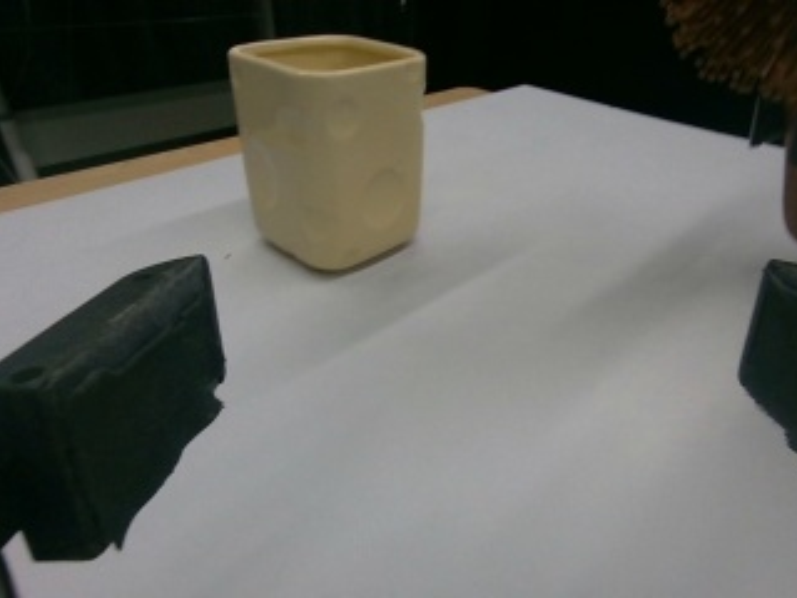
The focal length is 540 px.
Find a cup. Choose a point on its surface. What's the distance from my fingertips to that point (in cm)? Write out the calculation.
Where the fingertips would meet: at (491, 308), depth ~ 11.2 cm
Cup: at (327, 88), depth ~ 24.4 cm
Forward = object depth - fingertip depth = 24.4 - 11.2 = 13.2 cm
Right of the fingertips ~ -6.2 cm
Down from the fingertips ~ -9.7 cm
Straight-line distance = sqrt(forward**2 + right**2 + down**2) = sqrt(13.2**2 + (-6.2)**2 + (-9.7)**2) = 17.5 cm
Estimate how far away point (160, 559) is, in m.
0.169
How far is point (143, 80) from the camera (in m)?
1.758
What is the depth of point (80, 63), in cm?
163.4
